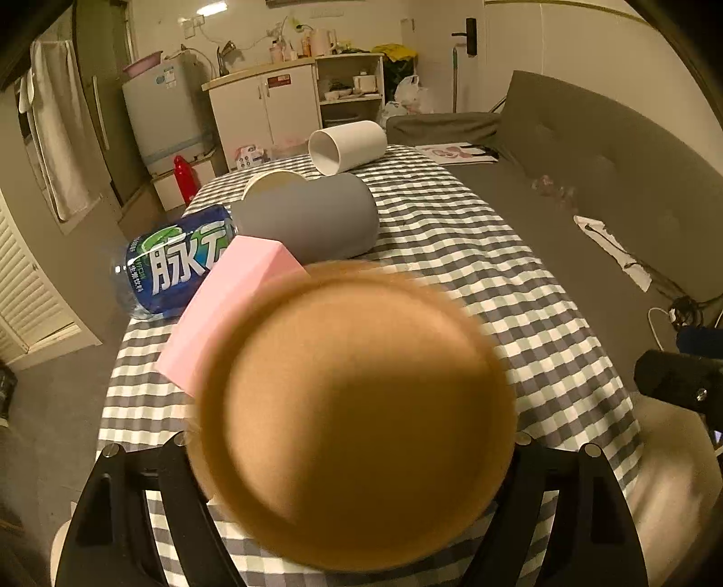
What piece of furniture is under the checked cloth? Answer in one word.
Table
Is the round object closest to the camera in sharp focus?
No, the round object closest to the camera looks blurry.
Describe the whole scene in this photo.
A gripper is over a table with a checked cloth, and a round brown object fills the foreground. Behind it are a pink block-shaped item, a bottle lying on its side, a grey cylinder and a white cup. A grey sofa runs along the right, and a counter with white cabinets stands at the back of the room.
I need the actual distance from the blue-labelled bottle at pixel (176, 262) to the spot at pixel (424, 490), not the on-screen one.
0.20 m
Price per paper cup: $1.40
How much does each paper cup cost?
Each paper cup costs $1.40.
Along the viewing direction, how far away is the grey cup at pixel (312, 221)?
0.18 m
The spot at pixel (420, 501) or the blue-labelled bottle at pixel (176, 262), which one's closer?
the spot at pixel (420, 501)
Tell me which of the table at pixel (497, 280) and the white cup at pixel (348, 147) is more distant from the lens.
the white cup
